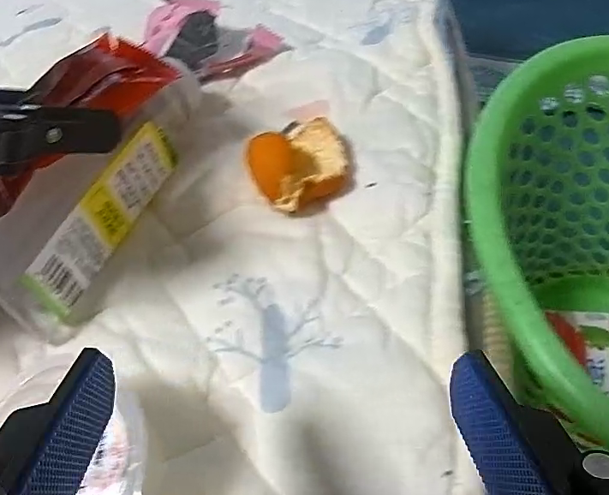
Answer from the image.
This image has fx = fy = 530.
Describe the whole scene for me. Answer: A gripper with two blue ribbed fingertips is over a white quilted surface printed with a pale blue tree. Orange peel lies on the quilt, with a clear container with a barcode label, a red wrapper and a crumpled pink and dark wrapper to the left and behind it. A green perforated basket with some packaging inside stands on the right.
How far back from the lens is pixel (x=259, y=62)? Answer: Pixel (x=259, y=62) sits about 12.6 in away.
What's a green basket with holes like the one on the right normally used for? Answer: It's normally used for holding or carrying loose items, such as household bits or trash.
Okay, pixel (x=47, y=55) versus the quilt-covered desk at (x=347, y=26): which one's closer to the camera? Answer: The quilt-covered desk at (x=347, y=26), it seems.
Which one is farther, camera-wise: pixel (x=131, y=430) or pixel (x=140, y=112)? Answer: It's pixel (x=140, y=112).
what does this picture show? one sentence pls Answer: A robot or hand-held gripper's view of orange peel and discarded packaging on a white quilted cover, next to a green plastic basket.
